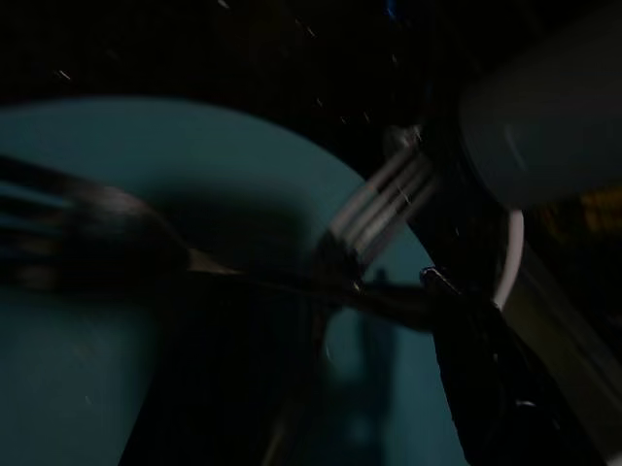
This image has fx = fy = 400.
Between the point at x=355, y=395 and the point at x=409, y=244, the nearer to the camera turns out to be the point at x=355, y=395.
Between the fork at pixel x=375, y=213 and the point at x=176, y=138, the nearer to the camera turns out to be the point at x=176, y=138.
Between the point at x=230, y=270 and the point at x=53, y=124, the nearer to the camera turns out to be the point at x=53, y=124.
